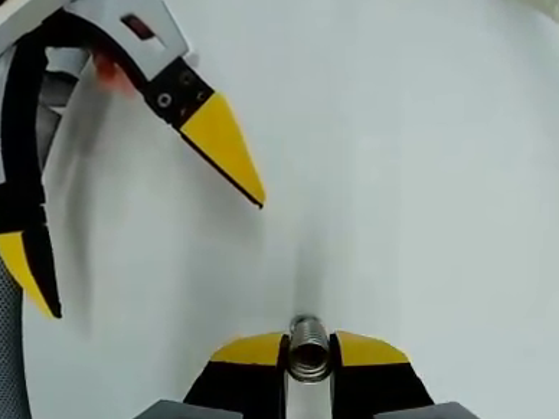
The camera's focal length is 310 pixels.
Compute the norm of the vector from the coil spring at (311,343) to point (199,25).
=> 23.7 cm.
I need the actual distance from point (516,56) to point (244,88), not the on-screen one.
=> 28.2 cm.
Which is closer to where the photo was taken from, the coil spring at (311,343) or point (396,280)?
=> The coil spring at (311,343).
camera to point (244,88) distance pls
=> 19.3 cm.
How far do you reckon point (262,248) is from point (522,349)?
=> 19.8 cm.
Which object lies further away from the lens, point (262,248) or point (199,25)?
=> Point (199,25).
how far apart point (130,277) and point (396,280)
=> 15.4 cm.
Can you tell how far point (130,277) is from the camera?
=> 16.1 cm.
